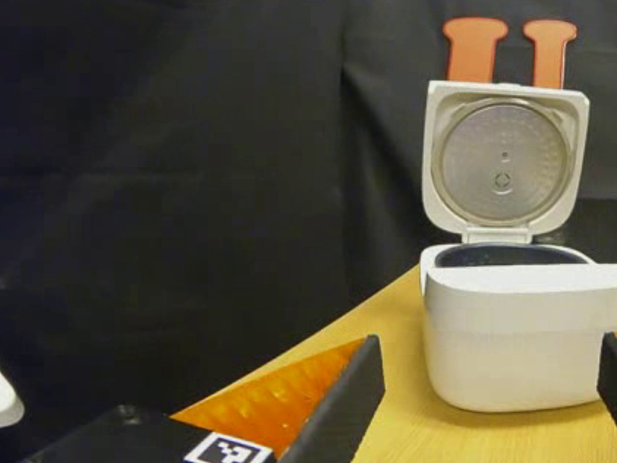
Operator: Judging by depth only, is the white rice cooker located at 528,323 nearer to the viewer than pixel 345,5?
Robot: Yes.
Operator: Can you tell if pixel 584,284 is closer to the camera than pixel 279,292?
Robot: Yes.
Operator: Taking depth into account, what's the distance between the white rice cooker located at 528,323 and pixel 584,284? Give it in inches.
Robot: Approximately 2.5 inches.
Operator: what depth is pixel 540,112 at
Give it in inches.
Robot: Approximately 21.4 inches.
Operator: For pixel 148,62 and pixel 178,372, whose distance to the camera is larger?
Robot: Pixel 178,372.
Operator: Need depth of pixel 452,19 from the camera. Give it in inches.
Robot: Approximately 40.8 inches.
